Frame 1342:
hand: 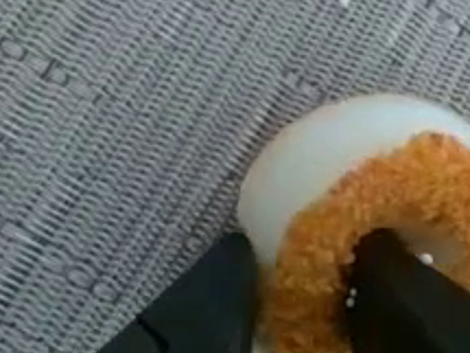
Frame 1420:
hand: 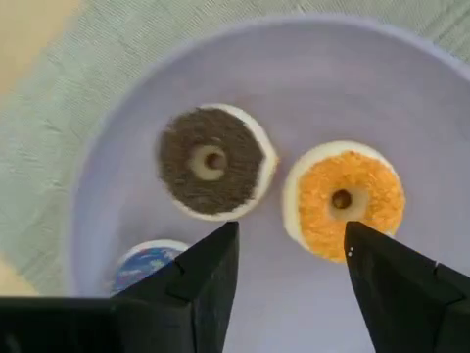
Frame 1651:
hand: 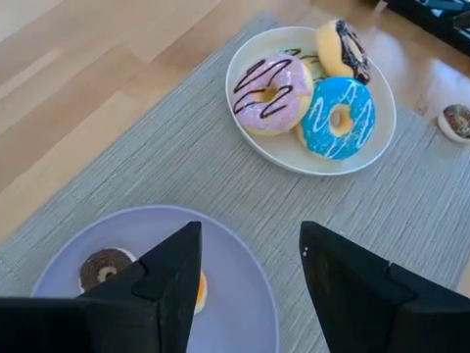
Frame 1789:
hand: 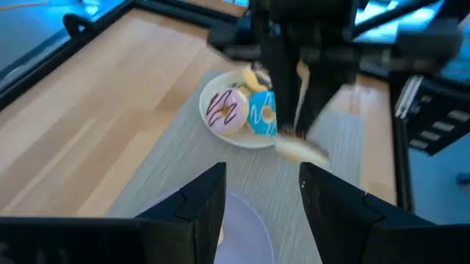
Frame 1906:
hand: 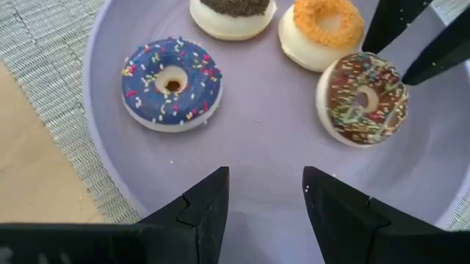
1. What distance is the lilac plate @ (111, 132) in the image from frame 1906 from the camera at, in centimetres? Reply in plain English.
That's 10.2 centimetres.
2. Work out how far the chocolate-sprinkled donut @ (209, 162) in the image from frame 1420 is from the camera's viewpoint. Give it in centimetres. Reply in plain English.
Approximately 12.8 centimetres.
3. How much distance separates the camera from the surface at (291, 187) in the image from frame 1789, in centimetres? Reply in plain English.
38.7 centimetres, roughly.
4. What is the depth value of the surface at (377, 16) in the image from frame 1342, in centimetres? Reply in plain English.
It's about 11.0 centimetres away.
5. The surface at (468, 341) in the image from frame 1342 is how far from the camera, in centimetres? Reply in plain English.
I'd estimate 7.2 centimetres.
